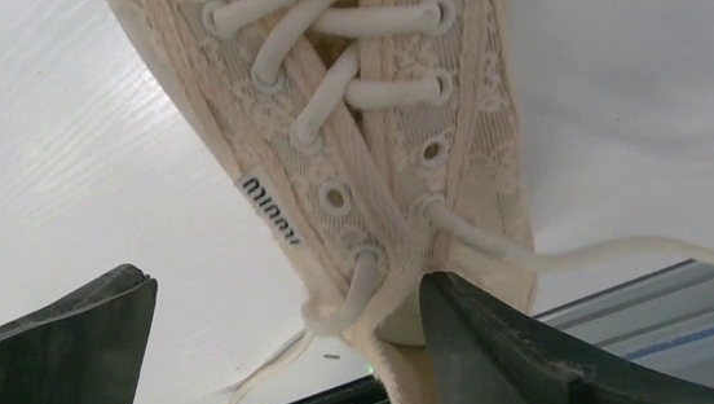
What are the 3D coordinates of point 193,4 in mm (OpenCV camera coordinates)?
(-35, -42, 115)

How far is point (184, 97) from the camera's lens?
5.18 inches

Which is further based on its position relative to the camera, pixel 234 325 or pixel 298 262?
pixel 234 325

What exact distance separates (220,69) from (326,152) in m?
0.030

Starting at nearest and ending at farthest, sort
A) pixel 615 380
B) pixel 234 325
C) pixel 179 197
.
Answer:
pixel 615 380
pixel 179 197
pixel 234 325

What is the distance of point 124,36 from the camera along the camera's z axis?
0.566ft

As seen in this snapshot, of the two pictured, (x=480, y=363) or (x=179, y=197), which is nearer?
(x=480, y=363)

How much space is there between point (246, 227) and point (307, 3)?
0.140 metres

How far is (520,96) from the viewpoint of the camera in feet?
0.669

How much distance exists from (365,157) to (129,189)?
13.1 cm

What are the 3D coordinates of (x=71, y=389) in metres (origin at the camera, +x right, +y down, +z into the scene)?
(-0.049, 0.032, 0.090)

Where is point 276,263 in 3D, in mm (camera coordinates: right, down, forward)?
(-38, 28, 254)

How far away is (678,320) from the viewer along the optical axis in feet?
1.018

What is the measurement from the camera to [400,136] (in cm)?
12.4

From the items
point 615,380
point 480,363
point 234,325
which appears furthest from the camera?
point 234,325

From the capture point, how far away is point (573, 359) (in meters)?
0.086

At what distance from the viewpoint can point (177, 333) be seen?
0.943ft

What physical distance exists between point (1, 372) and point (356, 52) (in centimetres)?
8.7

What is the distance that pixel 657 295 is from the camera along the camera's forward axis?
293mm

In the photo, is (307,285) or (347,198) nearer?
(347,198)

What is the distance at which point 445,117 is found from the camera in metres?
0.126

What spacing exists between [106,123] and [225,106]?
0.089 meters

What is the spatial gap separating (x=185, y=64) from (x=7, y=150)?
0.391 ft
